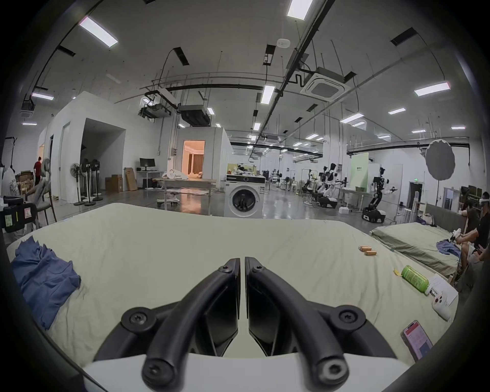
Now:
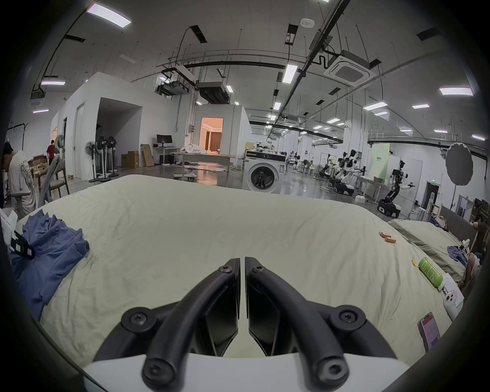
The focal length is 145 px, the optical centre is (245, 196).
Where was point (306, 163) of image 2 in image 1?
[288, 180]
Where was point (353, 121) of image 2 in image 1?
[331, 135]
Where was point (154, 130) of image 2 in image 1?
[137, 153]
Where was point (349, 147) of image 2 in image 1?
[329, 161]
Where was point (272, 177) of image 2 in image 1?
[253, 199]
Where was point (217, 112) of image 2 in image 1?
[198, 135]
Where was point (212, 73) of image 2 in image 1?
[193, 96]
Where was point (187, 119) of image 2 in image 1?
[170, 142]
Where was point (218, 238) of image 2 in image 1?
[194, 270]
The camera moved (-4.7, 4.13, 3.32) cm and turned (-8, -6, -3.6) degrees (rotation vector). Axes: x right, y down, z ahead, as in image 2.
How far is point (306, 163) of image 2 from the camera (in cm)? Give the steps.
In image 1: (288, 180)
Lens distortion: too large to triangulate
Depth ≈ 726.5 cm
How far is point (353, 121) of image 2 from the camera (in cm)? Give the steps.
In image 1: (331, 135)
Lens distortion: too large to triangulate
Depth ≈ 495.7 cm
